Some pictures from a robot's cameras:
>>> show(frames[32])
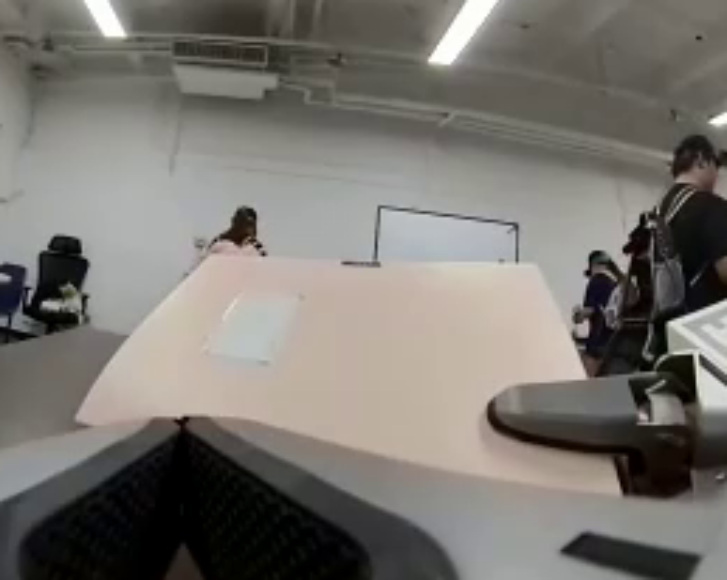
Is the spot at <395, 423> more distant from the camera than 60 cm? No
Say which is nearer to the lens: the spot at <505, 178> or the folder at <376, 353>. folder at <376, 353>
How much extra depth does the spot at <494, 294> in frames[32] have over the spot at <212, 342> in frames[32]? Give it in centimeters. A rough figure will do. 6
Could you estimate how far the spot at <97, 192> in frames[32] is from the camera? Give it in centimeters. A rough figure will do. 354
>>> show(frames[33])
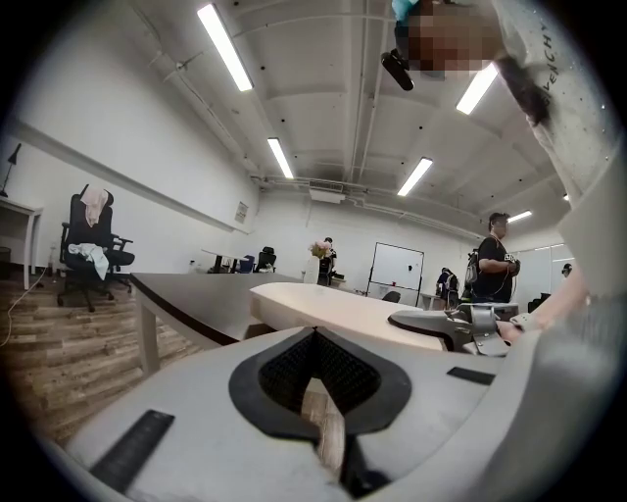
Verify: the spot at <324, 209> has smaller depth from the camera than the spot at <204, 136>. No
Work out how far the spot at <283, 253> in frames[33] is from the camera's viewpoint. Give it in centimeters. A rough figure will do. 425
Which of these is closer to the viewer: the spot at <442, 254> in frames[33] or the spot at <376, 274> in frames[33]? spot at <376, 274> in frames[33]
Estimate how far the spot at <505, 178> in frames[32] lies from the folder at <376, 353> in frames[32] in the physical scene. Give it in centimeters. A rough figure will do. 479
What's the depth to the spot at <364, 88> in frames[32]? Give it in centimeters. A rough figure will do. 416
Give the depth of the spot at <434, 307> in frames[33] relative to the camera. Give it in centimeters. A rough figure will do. 329
